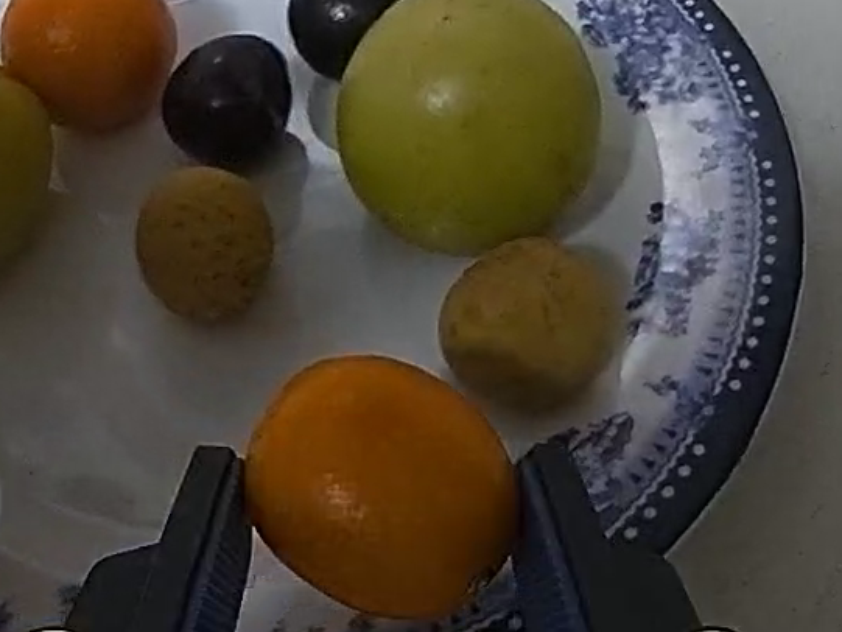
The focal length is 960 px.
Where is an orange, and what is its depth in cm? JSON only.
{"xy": [378, 481], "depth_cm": 10.2}
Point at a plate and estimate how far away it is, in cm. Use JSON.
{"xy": [101, 391], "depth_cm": 16.8}
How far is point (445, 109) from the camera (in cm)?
15.5
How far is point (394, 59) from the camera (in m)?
0.162
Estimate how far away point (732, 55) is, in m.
0.186
